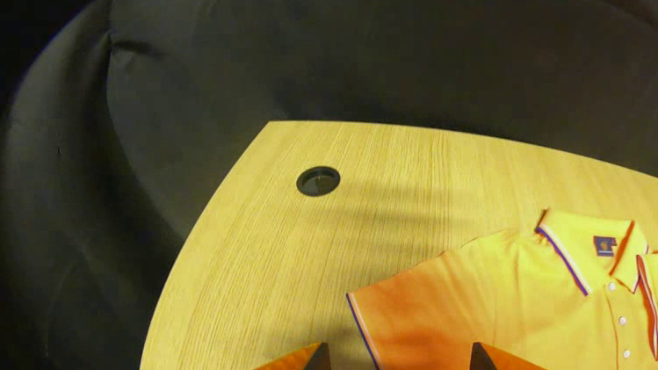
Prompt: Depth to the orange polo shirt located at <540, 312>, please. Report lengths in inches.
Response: 7.1 in

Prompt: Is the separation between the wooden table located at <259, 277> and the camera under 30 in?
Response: yes

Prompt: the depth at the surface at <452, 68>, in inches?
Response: 13.3 in

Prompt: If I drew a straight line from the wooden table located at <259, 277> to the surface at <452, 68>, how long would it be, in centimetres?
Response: 38.3 cm

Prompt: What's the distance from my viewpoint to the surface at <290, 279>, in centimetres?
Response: 26.5 cm

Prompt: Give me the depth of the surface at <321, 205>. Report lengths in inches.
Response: 13.2 in

